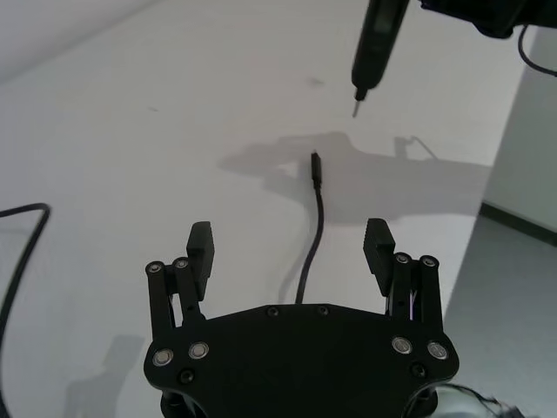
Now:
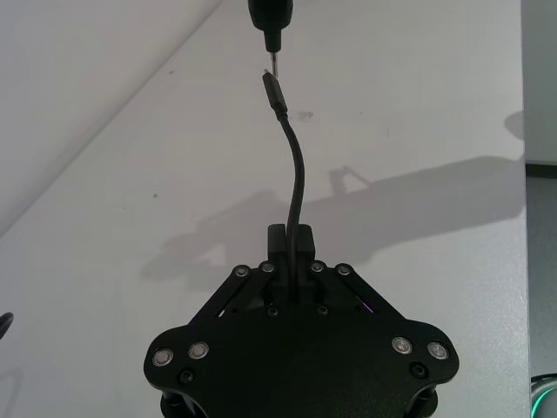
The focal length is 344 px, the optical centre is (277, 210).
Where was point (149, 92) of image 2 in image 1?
[202, 31]
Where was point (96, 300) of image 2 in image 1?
[106, 199]
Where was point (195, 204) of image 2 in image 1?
[219, 145]
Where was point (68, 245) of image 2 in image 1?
[91, 143]
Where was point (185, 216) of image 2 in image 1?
[207, 153]
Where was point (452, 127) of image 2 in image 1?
[468, 154]
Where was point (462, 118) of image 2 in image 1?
[479, 149]
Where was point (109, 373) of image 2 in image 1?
[104, 262]
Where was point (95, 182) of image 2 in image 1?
[130, 96]
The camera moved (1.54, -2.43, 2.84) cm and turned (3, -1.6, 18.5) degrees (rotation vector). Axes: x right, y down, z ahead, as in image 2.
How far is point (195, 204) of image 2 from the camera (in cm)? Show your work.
Match in image 1: (219, 145)
Lens distortion: small
Without the rotation = (219, 145) rotated by (-3, 1.6, -18.5) degrees = (215, 183)
Parallax in y = 183 - 204 = -21 px
Pixels from centre = 183 - 210 = -27 px
Depth = (focal length * move down - pixels from centre * move ahead) / parallax = (344 * (-2.43) - (-27) * 2.84) / (-21) = (-835.92 - (-76.68)) / (-21) = -759.24 / (-21) = 36.2 cm
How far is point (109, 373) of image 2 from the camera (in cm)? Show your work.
Match in image 1: (104, 262)
Lens distortion: small
Without the rotation = (104, 262) rotated by (-3, 1.6, -18.5) degrees = (142, 330)
Parallax in y = 330 - 373 = -43 px
Pixels from centre = 330 - 210 = 120 px
Depth = (focal length * move down - pixels from centre * move ahead) / parallax = (344 * (-2.43) - 120 * 2.84) / (-43) = (-835.92 - 340.8) / (-43) = -1176.72 / (-43) = 27.4 cm
